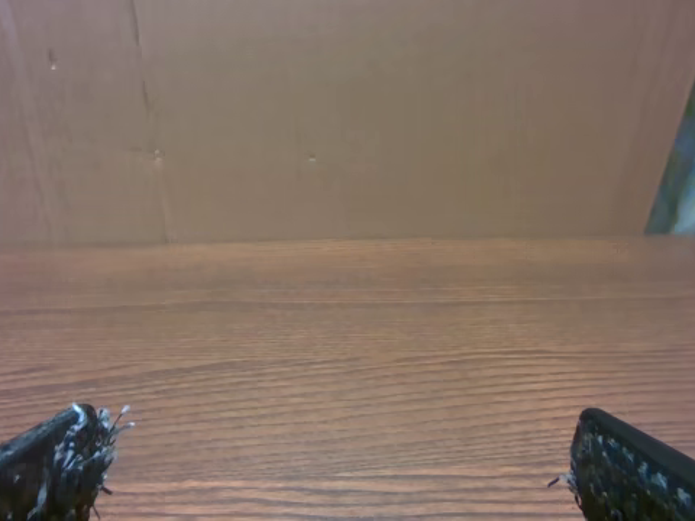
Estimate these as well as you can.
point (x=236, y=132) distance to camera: 574 mm
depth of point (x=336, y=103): 567 mm
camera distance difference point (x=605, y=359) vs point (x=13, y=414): 66 mm
